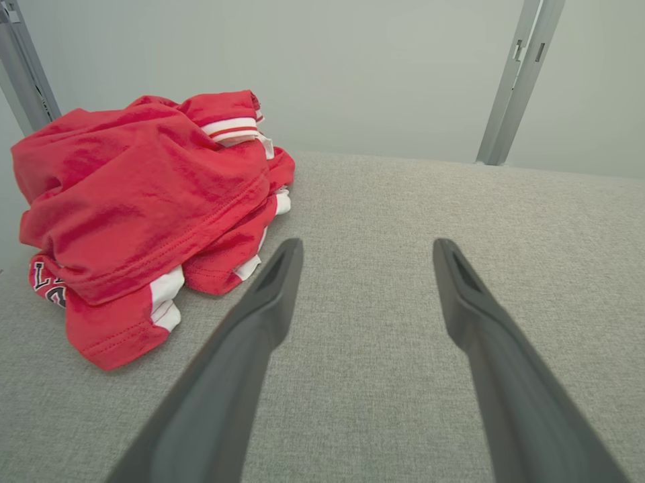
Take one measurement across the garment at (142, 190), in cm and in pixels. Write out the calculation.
True size ≈ 16.4 cm
Endpoints: (96, 111), (202, 292)
Apparent size = √((202 - 96)² + (292 - 111)²) = 210 px
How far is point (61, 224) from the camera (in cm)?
20.5
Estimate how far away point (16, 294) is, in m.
0.249
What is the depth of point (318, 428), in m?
0.185
